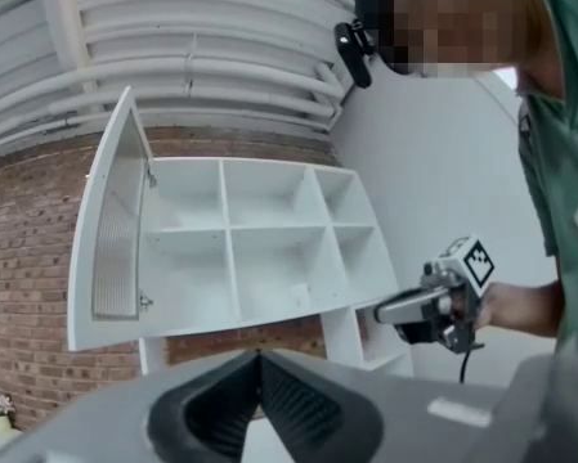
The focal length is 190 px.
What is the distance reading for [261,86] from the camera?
1.16 metres

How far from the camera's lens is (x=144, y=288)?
1.494 ft

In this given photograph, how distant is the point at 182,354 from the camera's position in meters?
0.64

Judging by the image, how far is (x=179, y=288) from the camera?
0.69 meters

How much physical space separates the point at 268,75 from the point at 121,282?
125.1 centimetres

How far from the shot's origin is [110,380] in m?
0.45

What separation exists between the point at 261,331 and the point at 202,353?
28.6 cm

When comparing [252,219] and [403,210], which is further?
[403,210]

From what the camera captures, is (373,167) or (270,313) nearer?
(270,313)

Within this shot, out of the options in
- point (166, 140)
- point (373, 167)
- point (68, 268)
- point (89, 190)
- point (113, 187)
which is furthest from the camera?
point (373, 167)

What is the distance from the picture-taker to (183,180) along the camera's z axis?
2.603 feet

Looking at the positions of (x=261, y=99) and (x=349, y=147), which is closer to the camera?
(x=261, y=99)

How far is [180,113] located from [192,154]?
12.94 inches

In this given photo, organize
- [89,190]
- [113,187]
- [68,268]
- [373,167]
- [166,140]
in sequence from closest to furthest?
[89,190] → [113,187] → [68,268] → [166,140] → [373,167]

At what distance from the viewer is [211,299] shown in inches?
28.70

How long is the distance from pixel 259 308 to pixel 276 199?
57.9cm

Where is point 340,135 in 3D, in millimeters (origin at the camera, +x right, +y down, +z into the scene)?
(441, -795, 1580)

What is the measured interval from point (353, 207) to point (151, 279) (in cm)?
100.1

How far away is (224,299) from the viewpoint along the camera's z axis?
74.9cm

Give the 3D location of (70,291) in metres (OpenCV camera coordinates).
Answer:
(-0.321, 0.081, 0.168)

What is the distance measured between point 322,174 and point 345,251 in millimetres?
439

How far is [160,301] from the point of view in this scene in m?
0.56

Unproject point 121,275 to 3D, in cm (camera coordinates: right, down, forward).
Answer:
(-38.3, 9.6, 33.7)
